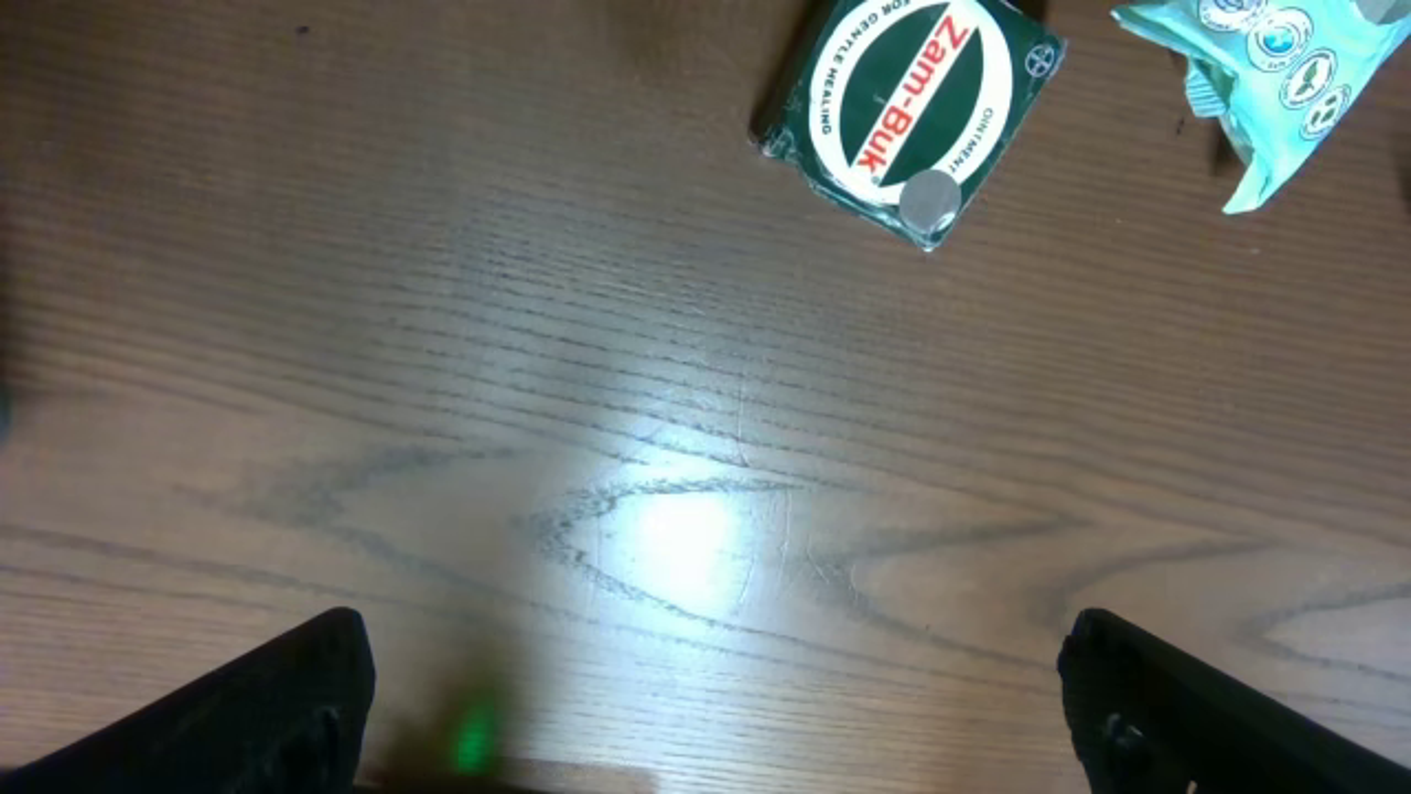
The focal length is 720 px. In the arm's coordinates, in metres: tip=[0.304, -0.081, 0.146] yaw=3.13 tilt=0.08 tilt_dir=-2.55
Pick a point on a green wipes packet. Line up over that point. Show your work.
Green wipes packet: at (918, 76)
Going straight down, the gripper lands at: (679, 311)
Offset right in the image ≈ 0.059 m
Offset up in the image ≈ 0.072 m
Image right, in the arm's axes = (cos(yaw), sin(yaw)) = (cos(3.13), sin(3.13)) = (-1.000, 0.012)
Image up, in the arm's axes = (-sin(yaw), cos(yaw)) = (-0.012, -1.000)
Move = offset right × image right + offset up × image up = 0.059 × (-1.000, 0.012) + 0.072 × (-0.012, -1.000) = (-0.060, -0.071) m
Target = tip + move = (0.304, -0.081) + (-0.060, -0.071) = (0.244, -0.152) m
Length of the move = √((-0.060)² + (-0.071)²) = 0.093 m
Lined up before the move (within 0.02 m)? 0.093 ≥ 0.02, so no
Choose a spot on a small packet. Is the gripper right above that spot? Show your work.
Small packet: at (1286, 56)
Going straight down, the gripper lands at: (679, 311)
Offset right in the image ≈ 0.147 m
Offset up in the image ≈ 0.078 m
Image right, in the arm's axes = (cos(yaw), sin(yaw)) = (cos(3.13), sin(3.13)) = (-1.000, 0.012)
Image up, in the arm's axes = (-sin(yaw), cos(yaw)) = (-0.012, -1.000)
Move = offset right × image right + offset up × image up = 0.147 × (-1.000, 0.012) + 0.078 × (-0.012, -1.000) = (-0.148, -0.076) m
Target = tip + move = (0.304, -0.081) + (-0.148, -0.076) = (0.156, -0.157) m
Length of the move = √((-0.148)² + (-0.076)²) = 0.166 m
Lined up (within 0.02 m)? 0.166 ≥ 0.02, so no
